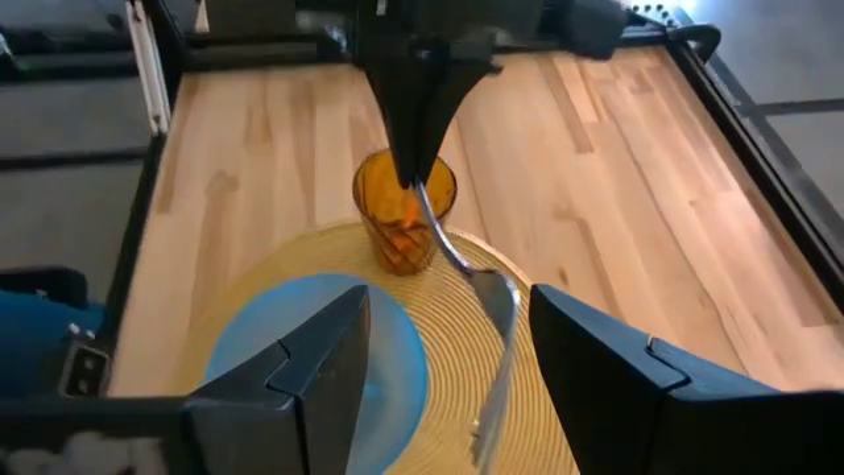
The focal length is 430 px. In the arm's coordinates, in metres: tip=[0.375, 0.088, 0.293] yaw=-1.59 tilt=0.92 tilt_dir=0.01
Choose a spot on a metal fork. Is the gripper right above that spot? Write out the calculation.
Metal fork: pixel (496, 290)
Going straight down, the gripper lands at: (444, 446)
Offset right in the image ~ 0.016 m
Offset up in the image ~ 0.024 m
Image right, in the arm's axes = (cos(yaw), sin(yaw)) = (cos(-1.59), sin(-1.59)) = (-0.019, -1.000)
Image up, in the arm's axes = (-sin(yaw), cos(yaw)) = (1.000, -0.019)
Move = offset right * image right + offset up * image up = 0.016 * (-0.019, -1.000) + 0.024 * (1.000, -0.019) = (0.024, -0.016) m
Goal = tip + move = (0.375, 0.088) + (0.024, -0.016) = (0.399, 0.072) m
Length of the move = sqrt(0.024**2 + (-0.016)**2) = 0.029 m
Lined up (within 0.02 m)? 0.029 >= 0.02, so no
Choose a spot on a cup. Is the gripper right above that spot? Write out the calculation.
Cup: pixel (400, 231)
Going straight down, the gripper lands at: (444, 446)
Offset right in the image ~ -0.035 m
Offset up in the image ~ 0.146 m
Image right, in the arm's axes = (cos(yaw), sin(yaw)) = (cos(-1.59), sin(-1.59)) = (-0.019, -1.000)
Image up, in the arm's axes = (-sin(yaw), cos(yaw)) = (1.000, -0.019)
Move = offset right * image right + offset up * image up = -0.035 * (-0.019, -1.000) + 0.146 * (1.000, -0.019) = (0.147, 0.032) m
Goal = tip + move = (0.375, 0.088) + (0.147, 0.032) = (0.522, 0.120) m
Length of the move = sqrt(0.147**2 + 0.032**2) = 0.150 m
Lined up (within 0.02 m)? 0.150 >= 0.02, so no
